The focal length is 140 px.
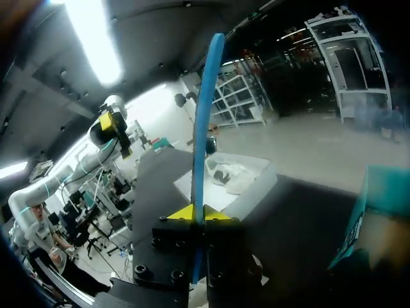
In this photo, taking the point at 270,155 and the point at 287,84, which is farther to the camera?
the point at 287,84

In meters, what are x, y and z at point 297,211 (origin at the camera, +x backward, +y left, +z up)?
(-0.290, -0.278, -0.160)

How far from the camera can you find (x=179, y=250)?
0.204 feet

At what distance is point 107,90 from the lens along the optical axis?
328.8 cm

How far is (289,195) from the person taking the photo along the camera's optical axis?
35.6 centimetres

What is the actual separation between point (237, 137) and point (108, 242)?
3.915 m

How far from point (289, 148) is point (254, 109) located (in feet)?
5.362

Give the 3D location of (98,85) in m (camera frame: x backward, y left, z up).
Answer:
(-2.659, 2.943, 2.028)

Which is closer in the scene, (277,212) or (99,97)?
(277,212)

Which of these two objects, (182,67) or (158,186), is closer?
(158,186)

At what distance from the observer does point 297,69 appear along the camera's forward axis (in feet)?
9.097

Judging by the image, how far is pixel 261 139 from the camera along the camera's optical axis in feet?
8.755

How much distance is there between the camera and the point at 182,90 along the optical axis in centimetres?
472.2

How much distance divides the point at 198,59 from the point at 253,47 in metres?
1.985

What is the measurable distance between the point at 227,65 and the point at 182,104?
7.386 ft

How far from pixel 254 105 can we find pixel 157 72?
3.671m

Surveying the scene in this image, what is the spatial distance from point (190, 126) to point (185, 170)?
413.7 centimetres

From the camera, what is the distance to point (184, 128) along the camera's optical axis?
488.3 centimetres

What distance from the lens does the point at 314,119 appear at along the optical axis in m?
2.030

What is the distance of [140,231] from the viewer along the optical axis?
0.572 meters

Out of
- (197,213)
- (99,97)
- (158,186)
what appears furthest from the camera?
(99,97)

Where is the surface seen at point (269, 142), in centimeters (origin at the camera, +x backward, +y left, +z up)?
(-236.9, -131.1, 24.7)

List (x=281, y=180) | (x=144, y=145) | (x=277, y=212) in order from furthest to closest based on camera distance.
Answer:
(x=144, y=145) > (x=281, y=180) > (x=277, y=212)
